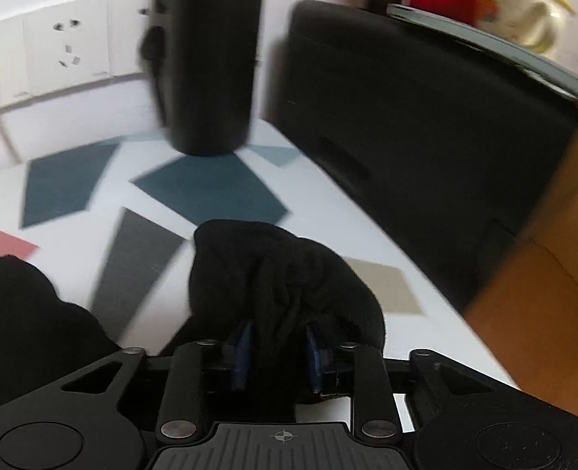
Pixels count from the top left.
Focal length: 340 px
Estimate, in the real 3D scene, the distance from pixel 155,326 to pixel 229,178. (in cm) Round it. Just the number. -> 16
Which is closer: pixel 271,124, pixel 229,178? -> pixel 229,178
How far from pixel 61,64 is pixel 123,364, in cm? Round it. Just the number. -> 31
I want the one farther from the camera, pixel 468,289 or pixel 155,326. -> pixel 468,289
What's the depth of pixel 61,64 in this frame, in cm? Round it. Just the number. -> 25
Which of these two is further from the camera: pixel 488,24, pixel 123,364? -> pixel 488,24
